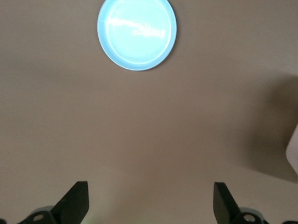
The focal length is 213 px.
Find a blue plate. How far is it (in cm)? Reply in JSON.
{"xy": [136, 26], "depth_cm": 49.9}
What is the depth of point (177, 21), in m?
0.49
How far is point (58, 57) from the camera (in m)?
0.55
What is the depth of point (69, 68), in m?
0.55
